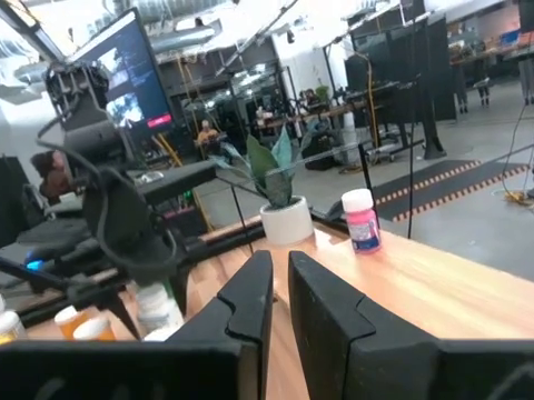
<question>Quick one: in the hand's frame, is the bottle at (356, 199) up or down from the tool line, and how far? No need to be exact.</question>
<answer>Move 107 mm down.</answer>
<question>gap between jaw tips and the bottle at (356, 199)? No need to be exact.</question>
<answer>Around 383 mm, I'd say.</answer>
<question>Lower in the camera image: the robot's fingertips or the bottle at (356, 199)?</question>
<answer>In the camera image, the robot's fingertips appear lower than the bottle at (356, 199).</answer>
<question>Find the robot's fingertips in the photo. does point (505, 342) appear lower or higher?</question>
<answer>Point (505, 342) is lower in the photo.</answer>
